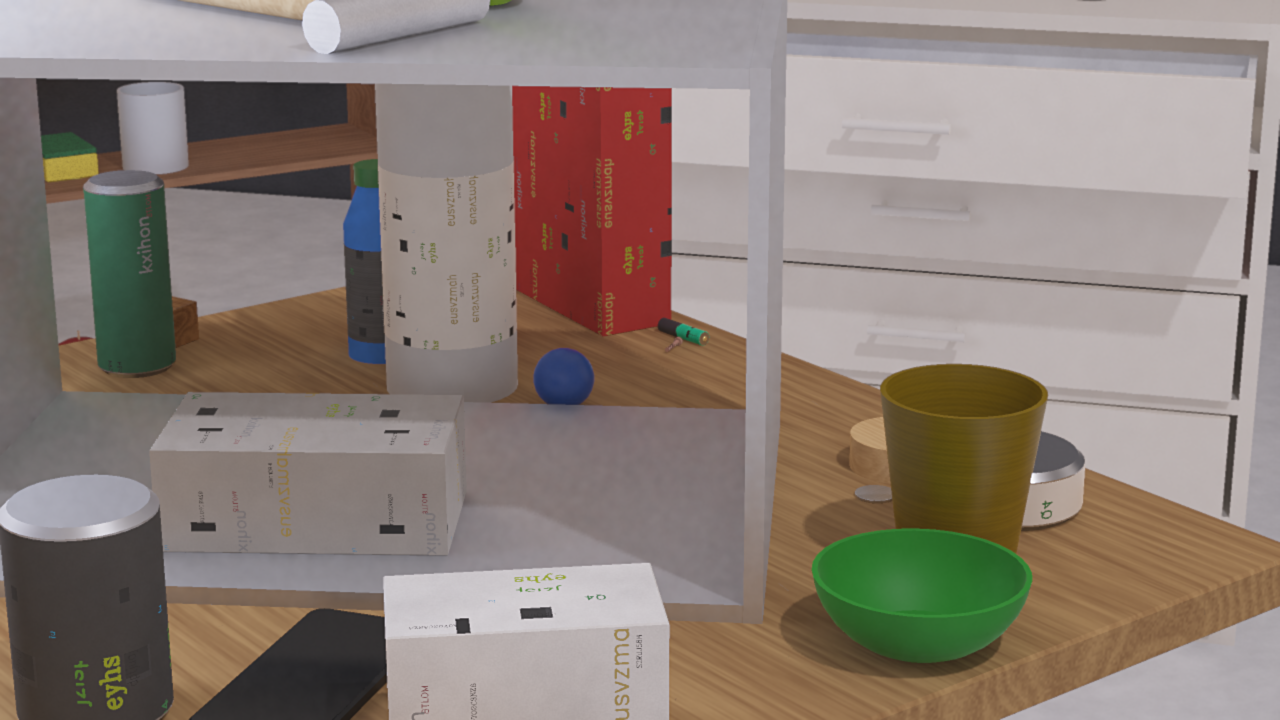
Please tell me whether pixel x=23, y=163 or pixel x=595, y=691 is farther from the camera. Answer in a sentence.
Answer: The farther one is pixel x=23, y=163.
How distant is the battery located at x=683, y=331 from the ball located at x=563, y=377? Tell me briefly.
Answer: 0.18 m
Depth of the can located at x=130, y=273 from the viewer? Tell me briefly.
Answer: Roughly 1.58 m from the viewpoint.
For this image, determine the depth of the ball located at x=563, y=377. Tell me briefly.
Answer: About 1.53 m from the camera.
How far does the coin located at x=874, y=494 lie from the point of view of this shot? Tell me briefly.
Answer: 1.40 m.
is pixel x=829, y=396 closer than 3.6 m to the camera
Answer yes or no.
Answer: yes
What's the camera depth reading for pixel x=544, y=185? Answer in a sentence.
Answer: It's about 1.73 m away.
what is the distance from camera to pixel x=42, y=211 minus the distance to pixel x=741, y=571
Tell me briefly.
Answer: Around 0.23 m deeper.
